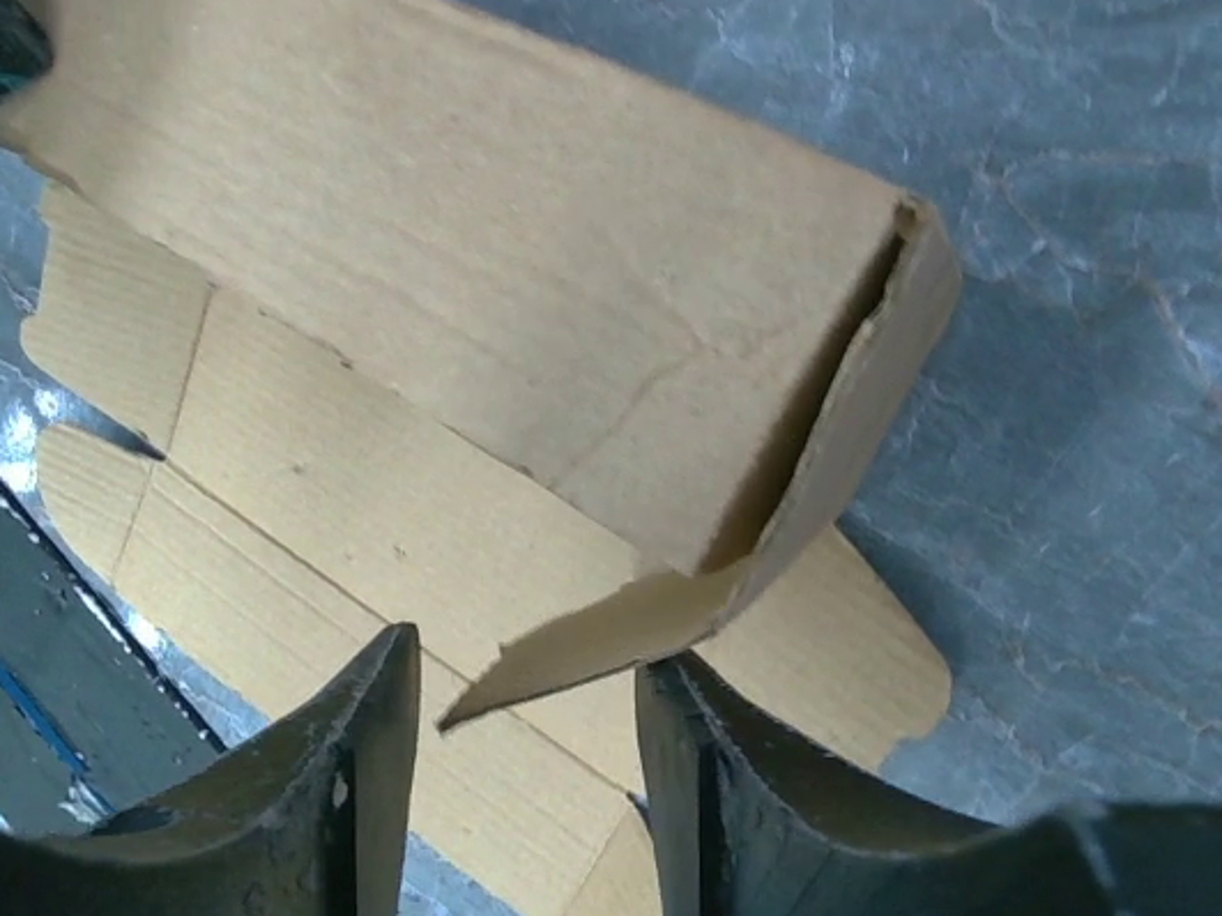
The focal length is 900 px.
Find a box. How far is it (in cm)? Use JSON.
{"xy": [484, 327], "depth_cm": 12.0}
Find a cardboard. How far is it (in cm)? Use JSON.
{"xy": [677, 316], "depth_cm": 10.8}
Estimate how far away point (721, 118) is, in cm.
10.1
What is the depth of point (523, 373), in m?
0.12
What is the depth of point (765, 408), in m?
0.10
